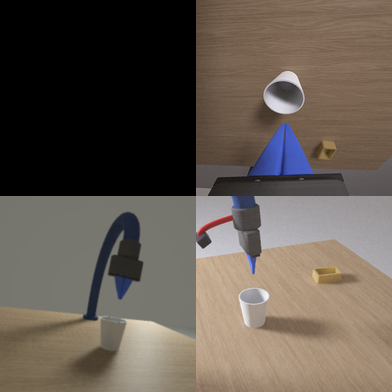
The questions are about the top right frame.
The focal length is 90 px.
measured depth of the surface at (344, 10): 18.9 cm
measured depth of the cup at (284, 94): 27.4 cm
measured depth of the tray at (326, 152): 47.8 cm
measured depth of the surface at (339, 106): 32.0 cm
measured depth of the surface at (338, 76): 26.4 cm
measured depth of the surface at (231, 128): 40.9 cm
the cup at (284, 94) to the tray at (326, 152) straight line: 40.0 cm
